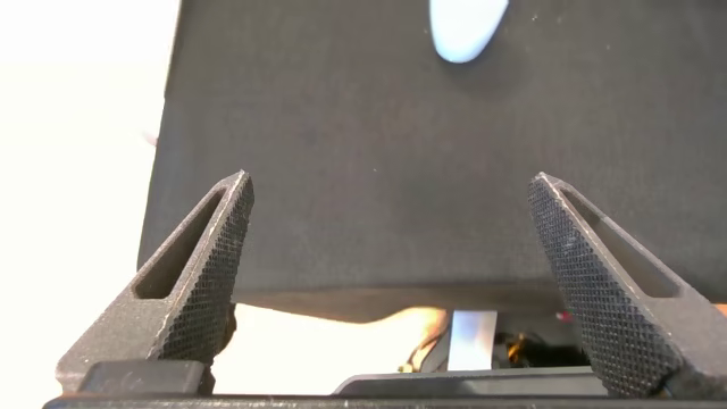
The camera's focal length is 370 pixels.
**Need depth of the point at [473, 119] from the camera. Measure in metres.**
0.372 m

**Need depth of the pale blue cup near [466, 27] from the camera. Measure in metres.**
0.333 m

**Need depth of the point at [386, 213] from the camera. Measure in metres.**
0.348 m

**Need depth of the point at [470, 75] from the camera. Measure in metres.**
0.391 m

